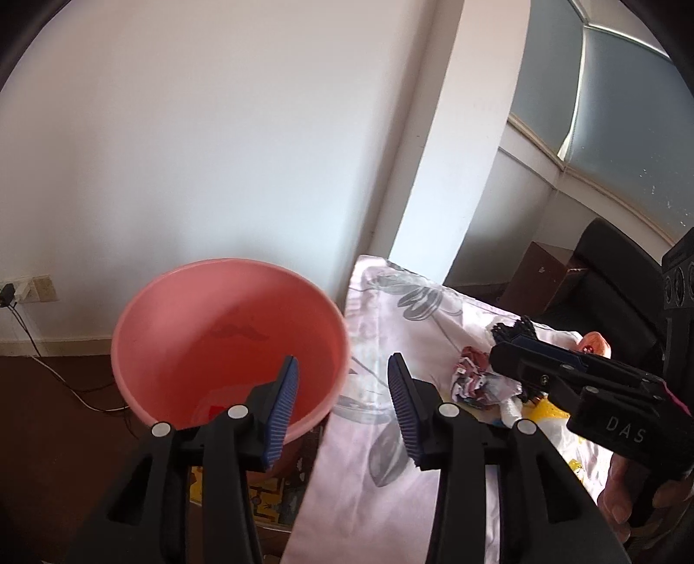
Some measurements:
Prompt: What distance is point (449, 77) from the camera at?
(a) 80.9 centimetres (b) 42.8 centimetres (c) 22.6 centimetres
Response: b

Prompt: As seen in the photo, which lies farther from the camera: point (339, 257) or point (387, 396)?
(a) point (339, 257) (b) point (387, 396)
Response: a

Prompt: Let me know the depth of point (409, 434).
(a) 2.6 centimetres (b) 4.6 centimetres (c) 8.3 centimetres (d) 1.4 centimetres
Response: c

